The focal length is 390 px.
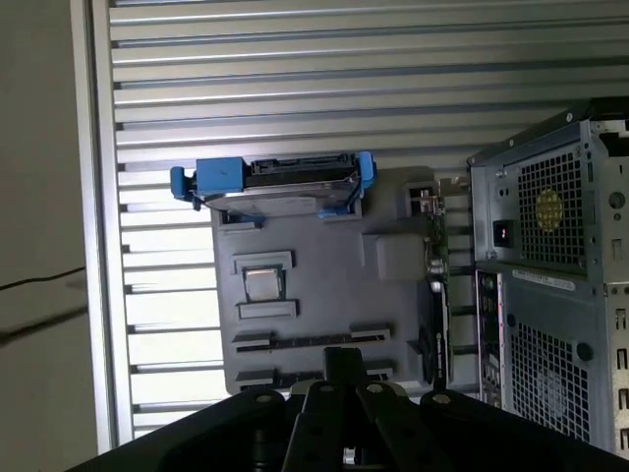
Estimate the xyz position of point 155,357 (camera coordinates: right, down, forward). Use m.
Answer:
(-0.156, 0.115, 0.378)

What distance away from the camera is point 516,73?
0.38 metres

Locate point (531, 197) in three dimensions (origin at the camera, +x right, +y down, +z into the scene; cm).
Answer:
(16.7, -3.3, 29.7)

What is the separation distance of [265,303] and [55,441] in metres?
1.20

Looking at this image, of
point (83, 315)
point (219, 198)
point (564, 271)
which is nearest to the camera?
point (219, 198)

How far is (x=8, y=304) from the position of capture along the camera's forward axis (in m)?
1.14

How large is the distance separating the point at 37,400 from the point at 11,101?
2.928ft

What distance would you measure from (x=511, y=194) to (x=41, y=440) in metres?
1.43

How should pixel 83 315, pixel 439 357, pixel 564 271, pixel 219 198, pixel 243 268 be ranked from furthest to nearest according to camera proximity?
pixel 83 315
pixel 243 268
pixel 439 357
pixel 564 271
pixel 219 198

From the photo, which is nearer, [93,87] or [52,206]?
[93,87]

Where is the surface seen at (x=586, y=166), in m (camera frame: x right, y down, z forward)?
(0.154, -0.042, 0.218)

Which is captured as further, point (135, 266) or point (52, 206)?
point (52, 206)

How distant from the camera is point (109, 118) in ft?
1.23

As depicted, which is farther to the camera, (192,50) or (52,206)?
(52,206)

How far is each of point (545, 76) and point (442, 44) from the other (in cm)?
10.6

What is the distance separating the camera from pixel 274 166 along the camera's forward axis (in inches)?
8.81

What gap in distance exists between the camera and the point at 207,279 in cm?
37.7

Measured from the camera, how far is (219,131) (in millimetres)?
376

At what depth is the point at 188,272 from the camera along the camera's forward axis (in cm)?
37.7

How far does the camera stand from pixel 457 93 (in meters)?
0.38

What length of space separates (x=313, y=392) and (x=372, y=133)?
0.31 metres

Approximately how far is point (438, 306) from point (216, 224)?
0.21m

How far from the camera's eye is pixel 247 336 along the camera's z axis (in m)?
0.36
